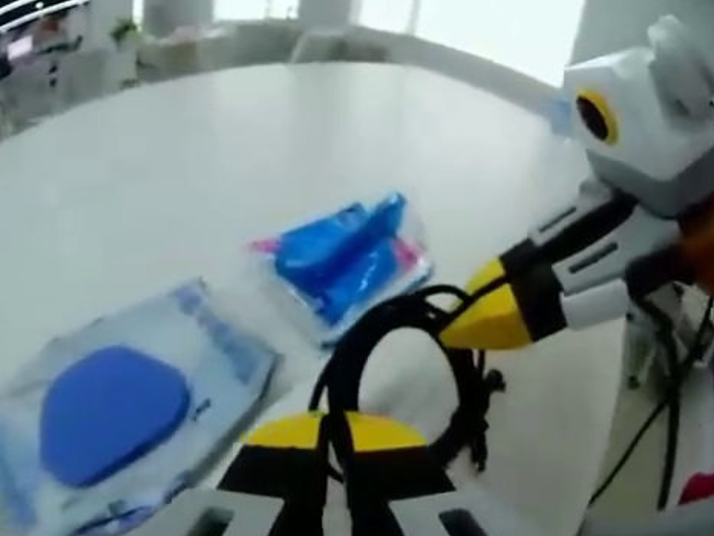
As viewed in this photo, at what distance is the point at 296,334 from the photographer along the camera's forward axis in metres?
0.21

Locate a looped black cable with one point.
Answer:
(403,360)

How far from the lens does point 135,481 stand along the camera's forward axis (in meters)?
0.11

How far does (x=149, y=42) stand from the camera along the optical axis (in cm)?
200.2

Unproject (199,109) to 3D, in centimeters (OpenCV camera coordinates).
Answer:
(-30.4, -31.8, 53.4)

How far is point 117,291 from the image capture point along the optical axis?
0.20 metres

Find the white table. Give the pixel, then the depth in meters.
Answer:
(135, 176), 0.326 meters

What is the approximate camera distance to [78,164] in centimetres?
33.8

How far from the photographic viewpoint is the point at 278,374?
0.617 feet

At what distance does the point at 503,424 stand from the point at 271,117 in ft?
1.85

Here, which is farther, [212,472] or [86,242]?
[86,242]

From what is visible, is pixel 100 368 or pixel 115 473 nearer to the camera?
pixel 115 473

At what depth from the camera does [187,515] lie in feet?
0.14

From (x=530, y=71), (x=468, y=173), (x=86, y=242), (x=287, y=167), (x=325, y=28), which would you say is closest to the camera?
(x=86, y=242)

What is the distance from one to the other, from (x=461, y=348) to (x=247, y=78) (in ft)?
3.07

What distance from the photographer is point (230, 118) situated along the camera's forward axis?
0.50m

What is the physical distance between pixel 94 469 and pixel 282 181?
330 mm

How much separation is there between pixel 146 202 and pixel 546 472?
43.0 centimetres

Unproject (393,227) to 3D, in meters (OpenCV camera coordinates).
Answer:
(0.031, -0.035, 0.280)
